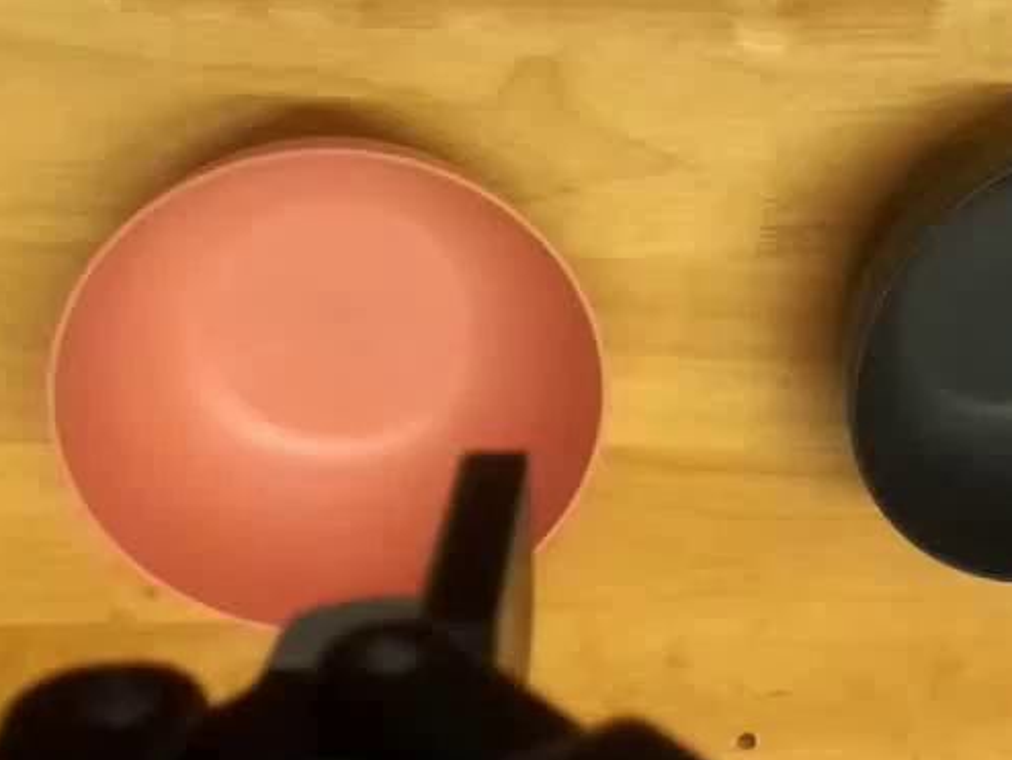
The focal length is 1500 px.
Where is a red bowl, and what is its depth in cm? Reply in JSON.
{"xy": [330, 332], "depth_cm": 53.4}
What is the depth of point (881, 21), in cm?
52.2
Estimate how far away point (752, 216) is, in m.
0.546
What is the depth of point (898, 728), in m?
0.672
